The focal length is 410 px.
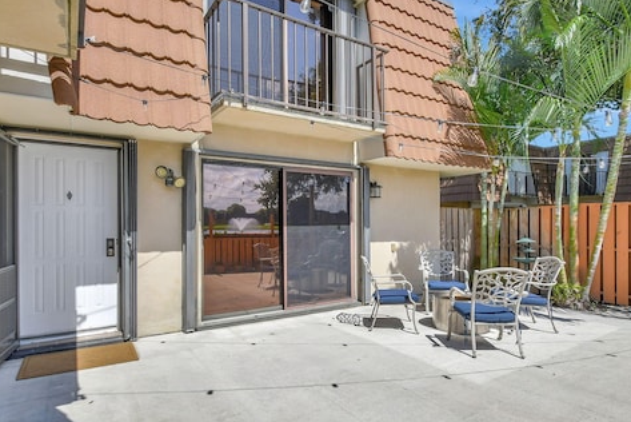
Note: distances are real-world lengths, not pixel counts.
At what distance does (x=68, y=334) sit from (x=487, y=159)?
6946mm

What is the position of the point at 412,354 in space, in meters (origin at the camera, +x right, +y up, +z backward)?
(1.05, -1.54, -4.36)

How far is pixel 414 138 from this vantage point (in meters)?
6.45

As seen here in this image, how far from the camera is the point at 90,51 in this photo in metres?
4.15

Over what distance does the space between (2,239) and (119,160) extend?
1.46 m

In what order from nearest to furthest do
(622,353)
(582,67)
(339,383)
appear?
(339,383), (622,353), (582,67)

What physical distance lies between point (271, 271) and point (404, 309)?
7.67ft

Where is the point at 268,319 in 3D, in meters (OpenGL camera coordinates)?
(-0.67, -1.56, -5.85)

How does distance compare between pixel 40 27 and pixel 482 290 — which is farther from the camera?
pixel 482 290

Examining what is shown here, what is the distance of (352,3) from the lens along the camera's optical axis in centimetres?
685

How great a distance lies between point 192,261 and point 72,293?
1.38 metres

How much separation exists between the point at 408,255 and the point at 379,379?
4093 mm

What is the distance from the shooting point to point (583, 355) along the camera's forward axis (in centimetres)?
434

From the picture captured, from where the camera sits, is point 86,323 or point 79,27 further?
point 86,323

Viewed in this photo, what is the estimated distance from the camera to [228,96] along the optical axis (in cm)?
478

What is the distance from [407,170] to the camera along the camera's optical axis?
297 inches

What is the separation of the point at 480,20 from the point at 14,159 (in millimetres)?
7512

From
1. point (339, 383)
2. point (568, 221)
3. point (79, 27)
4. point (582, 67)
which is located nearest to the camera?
point (79, 27)

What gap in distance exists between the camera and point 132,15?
454 centimetres

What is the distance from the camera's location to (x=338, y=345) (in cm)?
474

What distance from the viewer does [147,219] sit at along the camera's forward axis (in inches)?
199

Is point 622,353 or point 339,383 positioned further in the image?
point 622,353

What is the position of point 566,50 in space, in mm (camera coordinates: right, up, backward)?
(3691, 2362, -6014)
